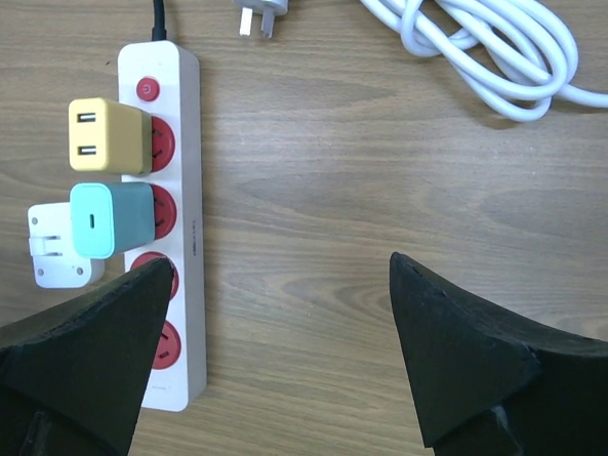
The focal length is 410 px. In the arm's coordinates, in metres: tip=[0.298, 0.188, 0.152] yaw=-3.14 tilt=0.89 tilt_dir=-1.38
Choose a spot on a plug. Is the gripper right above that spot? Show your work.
Plug: at (55, 251)
Where the gripper would land: (329, 240)
Gap right in the picture ≈ -0.207 m
Gap up in the picture ≈ -0.009 m
Picture right, in the arm's axes = (cos(yaw), sin(yaw)) = (cos(-3.14), sin(-3.14)) = (-1.000, -0.002)
Picture up, in the arm's axes = (-sin(yaw), cos(yaw)) = (0.002, -1.000)
Move = gap right · picture right + gap up · picture up = -0.207 · (-1.000, -0.002) + (-0.009) · (0.002, -1.000) = (0.207, 0.009) m
Goal = tip + move = (0.298, 0.188) + (0.207, 0.009) = (0.505, 0.197) m
Distance to move = √(0.207² + 0.009²) = 0.207 m
Lined up (within 0.02 m)? 0.207 ≥ 0.02, so no
